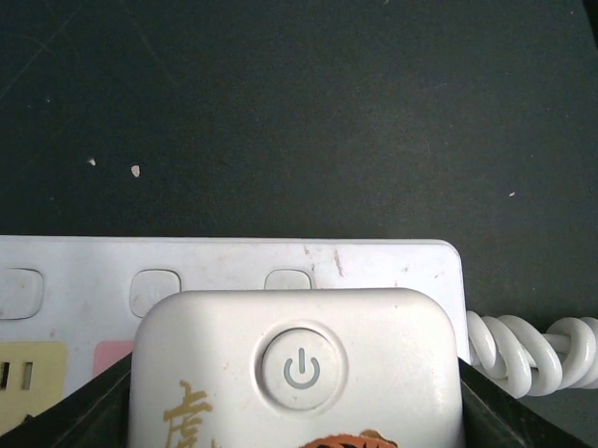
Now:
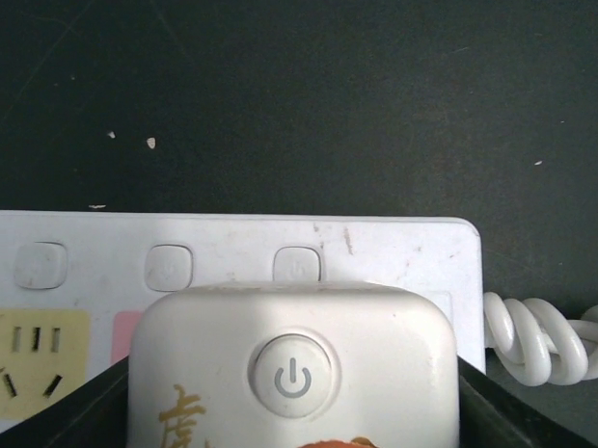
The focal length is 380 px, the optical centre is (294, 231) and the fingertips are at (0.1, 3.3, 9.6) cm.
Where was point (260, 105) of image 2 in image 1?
[250, 134]
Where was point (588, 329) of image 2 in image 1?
[557, 341]
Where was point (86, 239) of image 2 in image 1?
[65, 265]
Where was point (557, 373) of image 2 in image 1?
[536, 384]
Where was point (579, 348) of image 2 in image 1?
[554, 358]
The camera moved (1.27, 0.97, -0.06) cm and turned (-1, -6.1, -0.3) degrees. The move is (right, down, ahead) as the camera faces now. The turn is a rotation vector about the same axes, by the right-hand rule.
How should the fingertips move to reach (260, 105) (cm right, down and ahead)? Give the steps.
Same point in image 1: (250, 134)
Lens distortion: small
Without the rotation = (250, 134) rotated by (1, 6.1, 0.3) degrees = (291, 127)
Shift in x = 291 - 260 = 31 px
Pixels from centre = 291 - 294 = -3 px
Depth = (focal length · move right - pixels from centre · move ahead) / shift = (380 · 1.27 - (-3) · (-0.06)) / 31 = (482.6 - 0.18) / 31 = 482.42 / 31 = 15.6 cm
Right of the camera = (x - centre x) · depth / focal length = (260 - 294) · 15.6 / 380 = -1.4 cm
Down from the camera = (y - centre y) · depth / focal length = (105 - 231) · 15.6 / 380 = -5.2 cm
From the fingertips = (right, down, depth) - fingertips = (-1.4, -5.2, 15.6) - (0.1, 3.3, 9.6) = (-1.5, -8.5, 6.0) cm
Is that point where the fingertips would close? no
